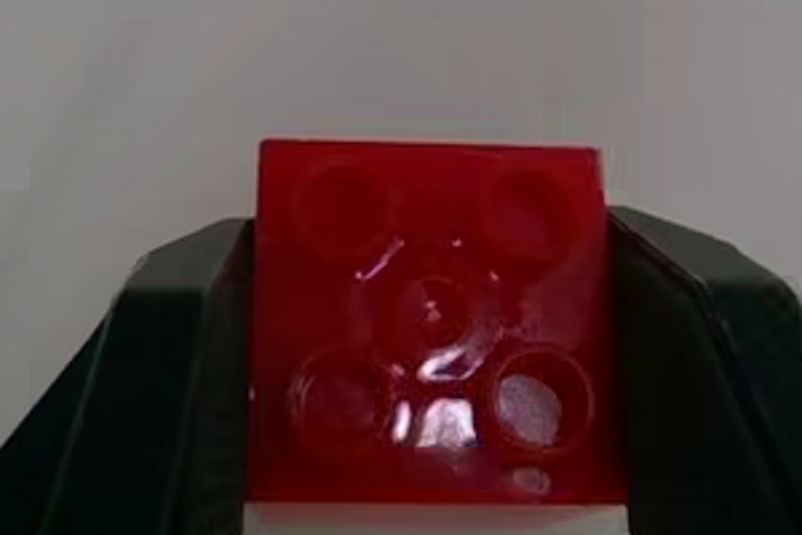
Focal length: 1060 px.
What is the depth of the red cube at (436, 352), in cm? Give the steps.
Actual size ≈ 3.0 cm
Edge pixels: (435, 505), (439, 146)
Size in the image = sqrt((439 - 435)^2 + (505 - 146)^2) = 359 px
Depth = focal length * actual size / size in the image = 1060 * 3.0 / 359 = 8.9 cm
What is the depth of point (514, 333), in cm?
8.9
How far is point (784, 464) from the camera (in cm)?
6.1
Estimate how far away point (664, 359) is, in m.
0.078
